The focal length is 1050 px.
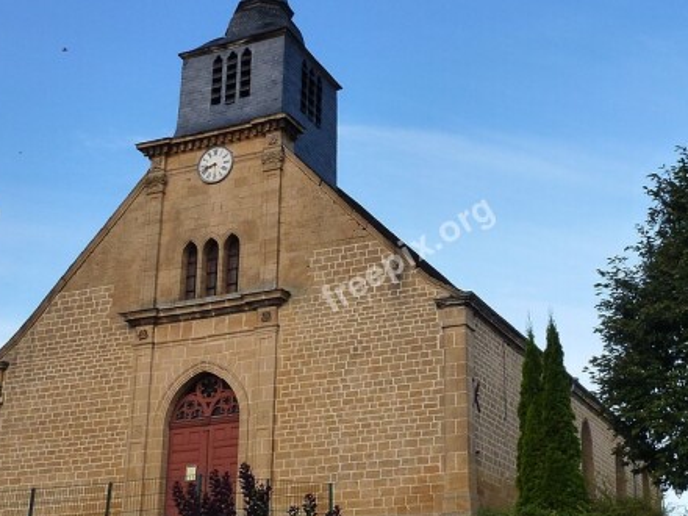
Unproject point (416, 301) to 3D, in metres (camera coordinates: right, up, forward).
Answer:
(1.37, -0.81, 19.68)

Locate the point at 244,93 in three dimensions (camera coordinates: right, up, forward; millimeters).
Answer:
(-2213, 3713, 24256)

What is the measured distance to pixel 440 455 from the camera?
1836 cm

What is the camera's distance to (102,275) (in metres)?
23.5

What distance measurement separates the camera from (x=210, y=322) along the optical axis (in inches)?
858

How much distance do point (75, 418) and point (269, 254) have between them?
210 inches

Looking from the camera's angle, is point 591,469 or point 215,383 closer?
point 215,383

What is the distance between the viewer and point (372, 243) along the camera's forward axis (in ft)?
68.0

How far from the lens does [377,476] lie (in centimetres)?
1880

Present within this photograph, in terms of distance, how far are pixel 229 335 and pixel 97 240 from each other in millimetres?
4440

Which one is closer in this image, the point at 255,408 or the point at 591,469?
the point at 255,408

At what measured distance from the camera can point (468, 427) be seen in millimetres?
18346

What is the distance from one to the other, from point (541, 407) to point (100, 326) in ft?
34.4

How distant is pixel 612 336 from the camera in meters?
18.1

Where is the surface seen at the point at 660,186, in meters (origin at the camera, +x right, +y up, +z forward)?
(5.90, 1.34, 19.17)

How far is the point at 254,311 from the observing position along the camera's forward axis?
21379 millimetres

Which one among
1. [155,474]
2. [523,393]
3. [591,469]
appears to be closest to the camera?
[523,393]

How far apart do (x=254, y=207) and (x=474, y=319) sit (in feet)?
18.8

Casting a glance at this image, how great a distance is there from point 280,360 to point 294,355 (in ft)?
1.05

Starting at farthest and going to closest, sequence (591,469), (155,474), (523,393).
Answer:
(591,469) → (155,474) → (523,393)

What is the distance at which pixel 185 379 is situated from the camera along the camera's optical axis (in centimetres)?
2160

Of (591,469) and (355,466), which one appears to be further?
(591,469)

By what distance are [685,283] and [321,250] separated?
7.38 meters
